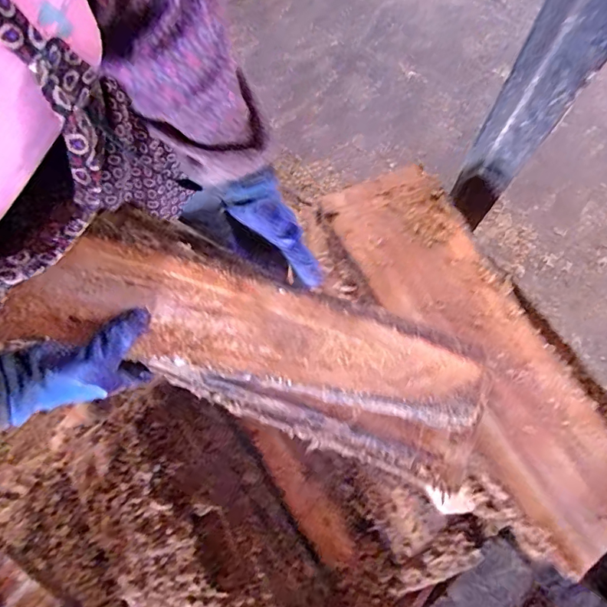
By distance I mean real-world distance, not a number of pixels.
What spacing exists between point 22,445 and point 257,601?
891 millimetres

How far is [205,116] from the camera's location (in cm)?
42.2

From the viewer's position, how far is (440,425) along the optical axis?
0.478 m

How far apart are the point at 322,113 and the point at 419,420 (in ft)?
3.428

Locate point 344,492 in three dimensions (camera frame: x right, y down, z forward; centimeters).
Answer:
(6.9, 30.2, 74.9)

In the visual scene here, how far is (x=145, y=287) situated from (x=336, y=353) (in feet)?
0.672

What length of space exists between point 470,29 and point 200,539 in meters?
1.398

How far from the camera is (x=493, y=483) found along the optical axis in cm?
53.6

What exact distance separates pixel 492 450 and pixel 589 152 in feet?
3.386

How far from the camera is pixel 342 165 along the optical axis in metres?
1.241

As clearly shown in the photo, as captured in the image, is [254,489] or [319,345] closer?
[319,345]

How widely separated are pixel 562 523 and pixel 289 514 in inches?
14.94

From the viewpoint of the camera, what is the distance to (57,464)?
0.797 m

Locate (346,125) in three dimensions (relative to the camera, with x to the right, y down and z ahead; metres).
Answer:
(0.127, -0.514, 1.267)

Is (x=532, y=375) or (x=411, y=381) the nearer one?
(x=411, y=381)

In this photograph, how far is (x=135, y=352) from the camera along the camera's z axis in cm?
46.5

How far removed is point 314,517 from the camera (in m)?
0.725

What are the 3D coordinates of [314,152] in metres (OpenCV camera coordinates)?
(0.035, -0.430, 1.259)

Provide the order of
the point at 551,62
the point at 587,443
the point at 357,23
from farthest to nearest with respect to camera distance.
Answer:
the point at 357,23 → the point at 587,443 → the point at 551,62

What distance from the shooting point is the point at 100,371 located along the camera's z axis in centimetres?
44.6

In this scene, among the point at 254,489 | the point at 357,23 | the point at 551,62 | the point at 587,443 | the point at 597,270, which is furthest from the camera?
the point at 357,23

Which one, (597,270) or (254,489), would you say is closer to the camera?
(254,489)

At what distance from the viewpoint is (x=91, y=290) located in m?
0.469
